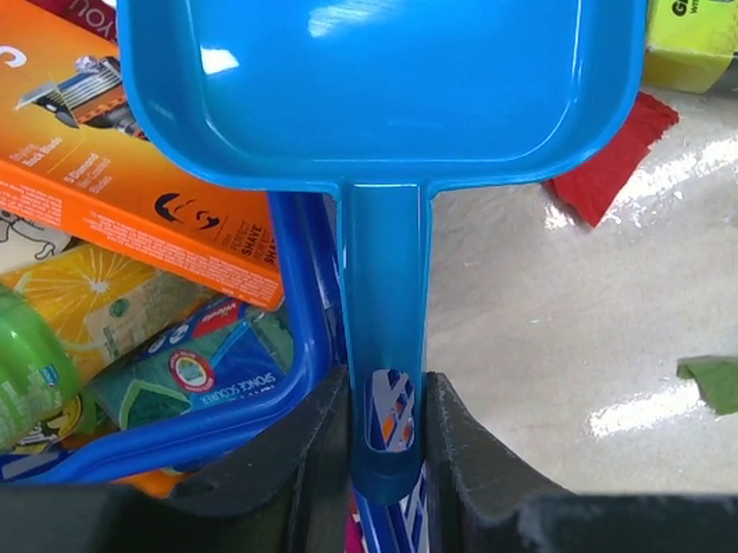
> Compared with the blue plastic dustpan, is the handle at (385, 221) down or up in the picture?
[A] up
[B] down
[B] down
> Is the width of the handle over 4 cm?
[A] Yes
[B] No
[B] No
